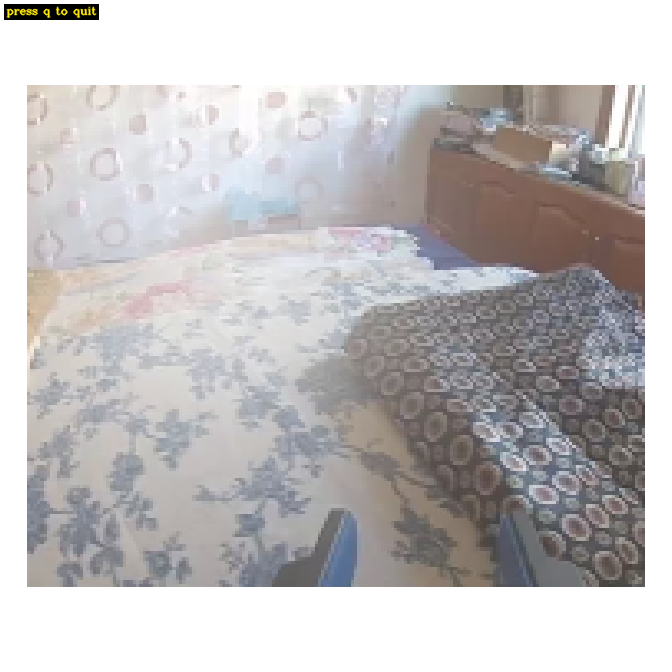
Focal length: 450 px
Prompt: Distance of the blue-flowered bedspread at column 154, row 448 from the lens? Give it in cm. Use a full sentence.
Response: In this image, the depth of the blue-flowered bedspread at column 154, row 448 is roughly 25.2 centimeters.

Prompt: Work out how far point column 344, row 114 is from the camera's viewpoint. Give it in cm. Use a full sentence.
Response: As far as I can tell, point column 344, row 114 is 192.1 centimeters from the camera.

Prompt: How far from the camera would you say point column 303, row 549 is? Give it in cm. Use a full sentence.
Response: From the lens, point column 303, row 549 is about 19.3 centimeters away.

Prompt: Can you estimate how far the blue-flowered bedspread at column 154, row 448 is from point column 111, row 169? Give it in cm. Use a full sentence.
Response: The distance of point column 111, row 169 from the blue-flowered bedspread at column 154, row 448 is about 186.3 centimeters.

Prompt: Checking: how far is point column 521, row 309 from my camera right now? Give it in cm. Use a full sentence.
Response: From where the picture was taken, point column 521, row 309 is about 33.4 centimeters away.

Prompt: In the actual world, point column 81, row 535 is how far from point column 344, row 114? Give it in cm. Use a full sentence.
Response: The real-world distance between point column 81, row 535 and point column 344, row 114 is approximately 206.2 centimeters.

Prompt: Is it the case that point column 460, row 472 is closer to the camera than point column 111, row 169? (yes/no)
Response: yes

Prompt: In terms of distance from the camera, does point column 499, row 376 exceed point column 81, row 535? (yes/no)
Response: yes

